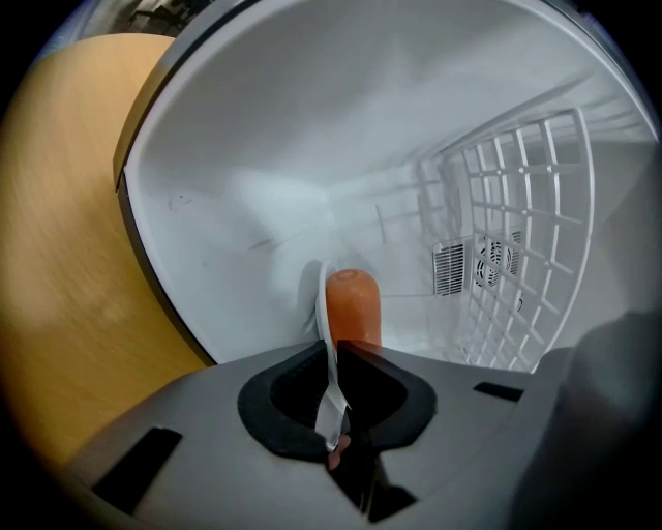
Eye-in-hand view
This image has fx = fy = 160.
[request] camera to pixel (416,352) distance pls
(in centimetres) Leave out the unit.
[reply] 28.9
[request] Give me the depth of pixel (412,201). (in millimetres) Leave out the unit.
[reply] 193
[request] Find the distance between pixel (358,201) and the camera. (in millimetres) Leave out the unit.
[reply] 207
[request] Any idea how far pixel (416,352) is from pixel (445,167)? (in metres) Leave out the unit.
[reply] 0.347
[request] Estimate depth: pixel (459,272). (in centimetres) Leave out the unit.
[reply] 21.7
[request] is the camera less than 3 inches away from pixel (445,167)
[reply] no
